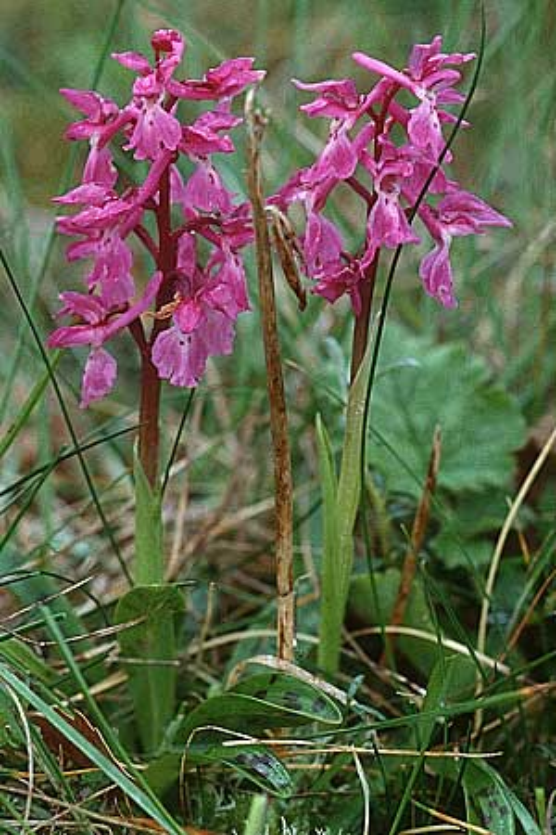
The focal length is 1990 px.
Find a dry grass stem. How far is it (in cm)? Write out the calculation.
Position in the image: (416, 539)
Opposite edges: (382, 663), (440, 429)
Size in the image = √((440 − 382)² + (663 − 429)²) = 241 px
Physical size ≈ 5.5 cm
Depth = focal length × physical size ÷ size in the image = 1990 × 5.5 ÷ 241 = 45.4 cm
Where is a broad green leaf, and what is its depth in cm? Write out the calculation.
Position in the image: (345, 522)
Opposite edges: (327, 670), (371, 344)
Size in the image = √((371 − 327)² + (670 − 344)²) = 329 px
Physical size ≈ 6.8 cm
Depth = focal length × physical size ÷ size in the image = 1990 × 6.8 ÷ 329 = 41.1 cm
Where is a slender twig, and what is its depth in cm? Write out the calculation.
Position in the image: (273, 388)
Opposite edges: (251, 93), (290, 655)
Size in the image = √((290 − 251)² + (655 − 93)²) = 563 px
Physical size ≈ 11.2 cm
Depth = focal length × physical size ÷ size in the image = 1990 × 11.2 ÷ 563 = 39.6 cm
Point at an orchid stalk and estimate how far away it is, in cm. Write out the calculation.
Position in the image: (165, 297)
Opposite edges: (149, 748), (160, 30)
Size in the image = √((160 − 149)² + (748 − 30)²) = 718 px
Physical size ≈ 13.9 cm
Depth = focal length × physical size ÷ size in the image = 1990 × 13.9 ÷ 718 = 38.5 cm
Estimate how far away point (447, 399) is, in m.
0.52
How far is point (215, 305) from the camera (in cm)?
37.9
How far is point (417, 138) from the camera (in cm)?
37.3
